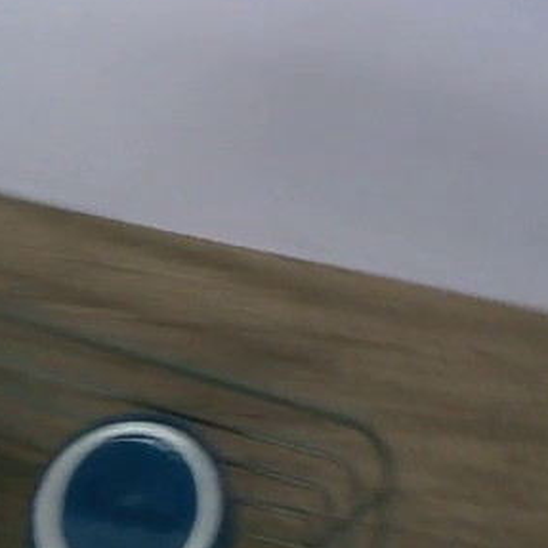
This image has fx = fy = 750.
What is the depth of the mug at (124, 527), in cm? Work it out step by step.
Real size ≈ 8.0 cm
Opposite edges: (31, 527), (233, 527)
Size in the image = 233 − 31 = 202 px
Distance = focal length × real size / size in the image = 750 × 8.0 / 202 = 29.7 cm
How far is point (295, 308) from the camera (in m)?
0.501
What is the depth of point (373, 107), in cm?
40.5
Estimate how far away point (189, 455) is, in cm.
32.0
